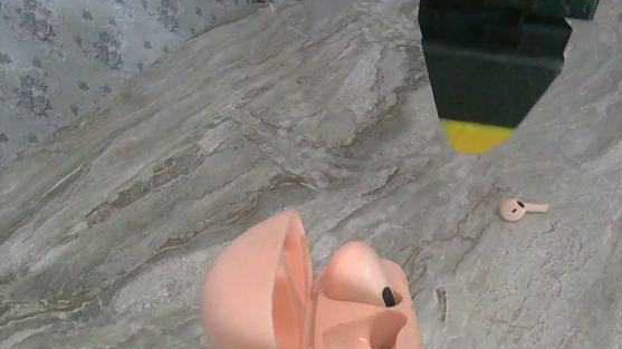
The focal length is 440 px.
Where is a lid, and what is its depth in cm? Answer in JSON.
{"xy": [259, 279], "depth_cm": 7.1}
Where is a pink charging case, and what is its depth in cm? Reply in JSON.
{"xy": [274, 326], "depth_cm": 6.5}
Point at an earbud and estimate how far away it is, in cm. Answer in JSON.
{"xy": [355, 278], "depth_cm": 8.9}
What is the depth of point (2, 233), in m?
0.39
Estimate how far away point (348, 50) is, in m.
0.52
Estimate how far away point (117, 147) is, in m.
0.46
